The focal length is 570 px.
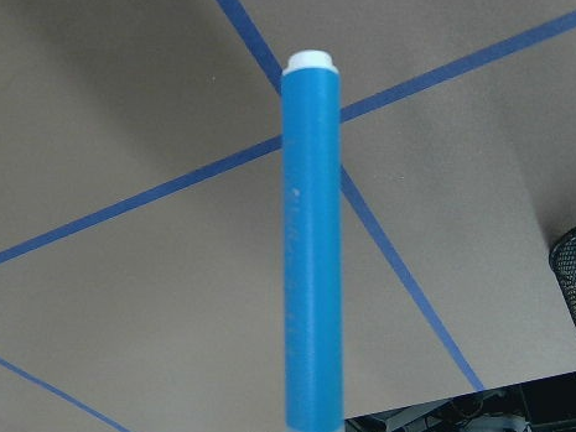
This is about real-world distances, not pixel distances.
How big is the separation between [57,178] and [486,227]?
0.996 feet

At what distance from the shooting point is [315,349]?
128 mm

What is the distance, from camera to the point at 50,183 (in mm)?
384

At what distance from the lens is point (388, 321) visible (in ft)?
1.68

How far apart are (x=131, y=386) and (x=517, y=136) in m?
0.46

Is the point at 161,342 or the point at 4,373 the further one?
the point at 4,373

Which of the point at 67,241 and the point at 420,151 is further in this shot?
the point at 67,241

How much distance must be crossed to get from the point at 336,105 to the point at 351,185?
10.22 inches

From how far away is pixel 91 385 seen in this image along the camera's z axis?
610mm

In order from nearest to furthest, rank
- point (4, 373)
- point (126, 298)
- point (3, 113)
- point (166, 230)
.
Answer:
1. point (3, 113)
2. point (166, 230)
3. point (126, 298)
4. point (4, 373)

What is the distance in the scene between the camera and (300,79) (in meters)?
0.13

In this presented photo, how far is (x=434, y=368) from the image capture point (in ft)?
1.90

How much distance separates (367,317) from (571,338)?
0.19 metres

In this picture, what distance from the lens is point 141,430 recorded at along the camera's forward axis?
69.8cm

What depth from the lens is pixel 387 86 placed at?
0.33m

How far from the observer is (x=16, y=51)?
0.31 meters

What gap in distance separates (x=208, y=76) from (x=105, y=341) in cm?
32.1

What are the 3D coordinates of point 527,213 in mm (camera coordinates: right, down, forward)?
(168, -2, 409)

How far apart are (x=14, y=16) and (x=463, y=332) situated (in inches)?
17.20

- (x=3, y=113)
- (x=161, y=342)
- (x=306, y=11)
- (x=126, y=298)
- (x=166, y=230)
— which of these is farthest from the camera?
(x=161, y=342)

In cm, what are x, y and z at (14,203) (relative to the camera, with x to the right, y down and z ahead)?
(-19.4, -0.9, 39.8)

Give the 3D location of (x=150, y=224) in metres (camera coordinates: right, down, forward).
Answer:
(-0.101, 0.006, 0.416)

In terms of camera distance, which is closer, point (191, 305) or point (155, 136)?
point (155, 136)
